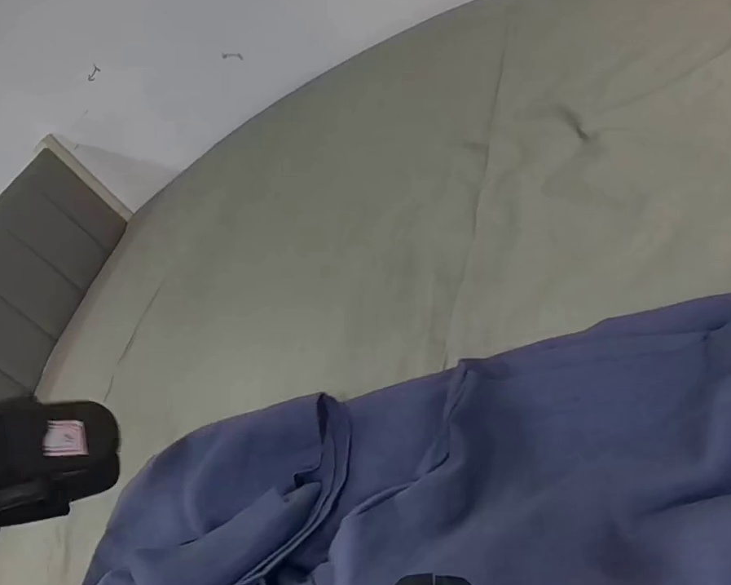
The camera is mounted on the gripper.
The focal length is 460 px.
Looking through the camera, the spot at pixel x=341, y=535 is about 208 mm away.
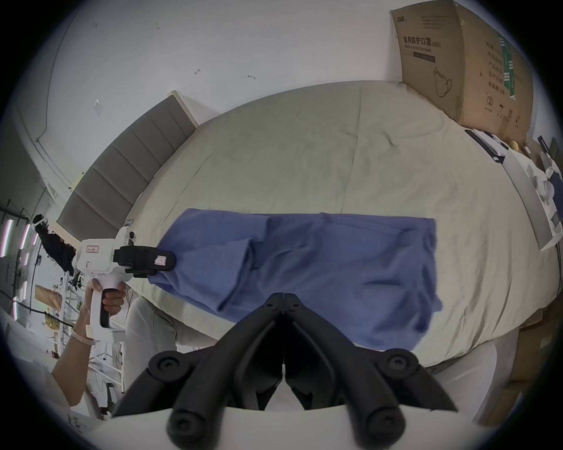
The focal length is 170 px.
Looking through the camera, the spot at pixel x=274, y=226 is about 267 mm away.
